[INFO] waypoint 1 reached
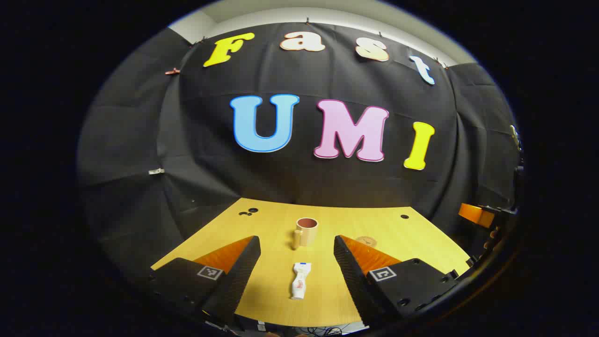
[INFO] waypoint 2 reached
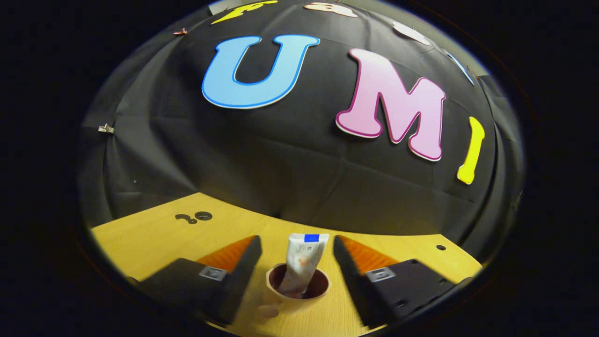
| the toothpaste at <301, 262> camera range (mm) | 128 |
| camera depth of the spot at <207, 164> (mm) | 403 |
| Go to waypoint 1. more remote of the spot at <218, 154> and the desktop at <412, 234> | spot at <218, 154> |
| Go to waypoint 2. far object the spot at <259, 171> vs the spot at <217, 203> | spot at <217, 203> |
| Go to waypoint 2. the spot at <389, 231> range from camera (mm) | 393 |
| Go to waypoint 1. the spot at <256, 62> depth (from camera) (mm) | 529 |
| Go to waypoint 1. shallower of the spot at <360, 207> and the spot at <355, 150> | spot at <355, 150> |
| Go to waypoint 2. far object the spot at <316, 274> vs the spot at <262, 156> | spot at <262, 156> |
